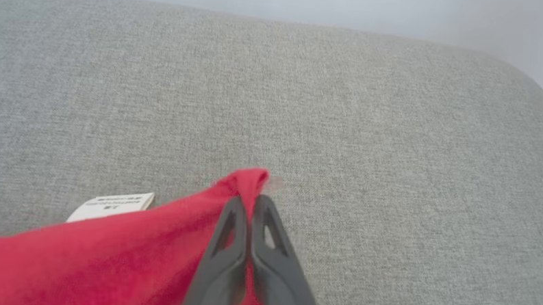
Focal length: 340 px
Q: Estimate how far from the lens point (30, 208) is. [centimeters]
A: Approximately 13.4cm.
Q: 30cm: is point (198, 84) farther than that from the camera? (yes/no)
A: No.
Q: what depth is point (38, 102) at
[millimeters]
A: Around 165mm.
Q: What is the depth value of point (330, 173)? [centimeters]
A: I'd say 17.8cm.
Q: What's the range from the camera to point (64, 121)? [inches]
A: Roughly 6.4in.
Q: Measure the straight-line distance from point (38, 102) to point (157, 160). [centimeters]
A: It comes to 6.8cm.
